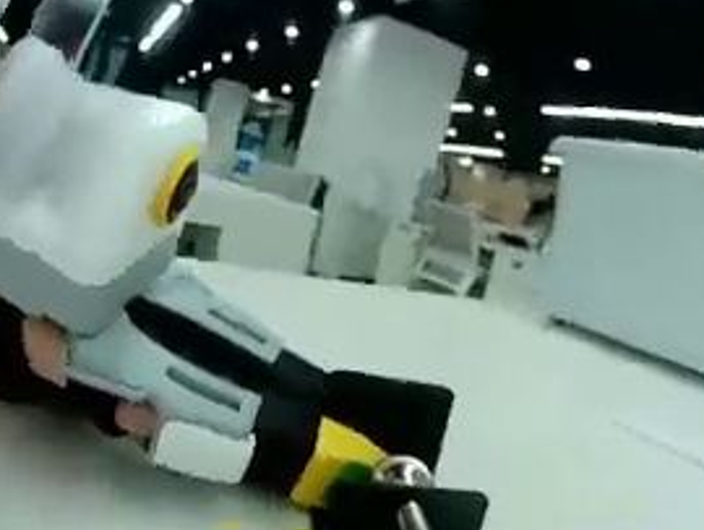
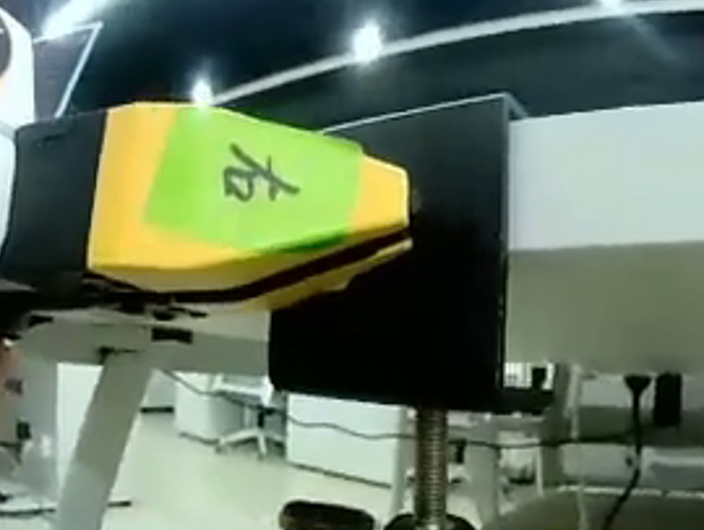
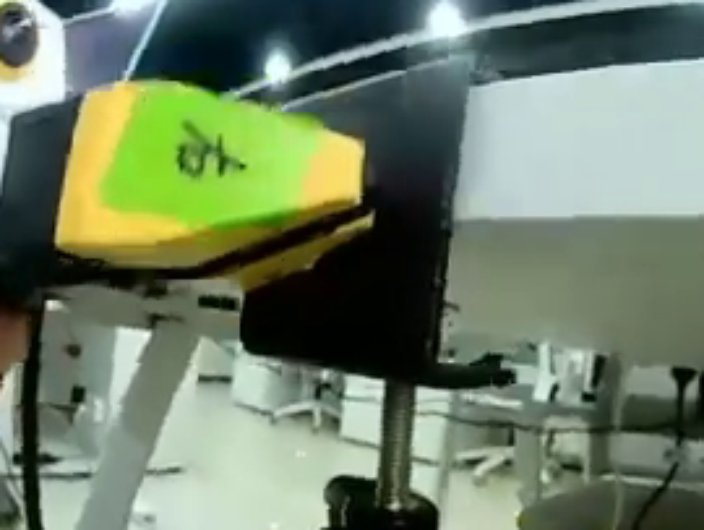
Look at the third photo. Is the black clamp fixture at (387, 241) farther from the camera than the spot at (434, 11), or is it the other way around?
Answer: The spot at (434, 11)
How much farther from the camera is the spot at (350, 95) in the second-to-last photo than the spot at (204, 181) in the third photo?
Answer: 416.2 cm
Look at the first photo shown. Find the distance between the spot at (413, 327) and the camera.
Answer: 54.8 cm
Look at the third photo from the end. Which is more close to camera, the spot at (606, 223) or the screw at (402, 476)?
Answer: The screw at (402, 476)
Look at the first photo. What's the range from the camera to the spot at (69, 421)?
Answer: 21.2 cm
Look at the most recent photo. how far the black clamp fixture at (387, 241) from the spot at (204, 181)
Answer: 3.3 cm
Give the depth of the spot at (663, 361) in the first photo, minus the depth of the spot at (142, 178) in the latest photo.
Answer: 55.3 cm
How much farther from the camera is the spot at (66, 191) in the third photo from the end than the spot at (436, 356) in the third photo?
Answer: 5.9 cm
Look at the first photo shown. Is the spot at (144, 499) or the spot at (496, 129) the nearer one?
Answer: The spot at (144, 499)
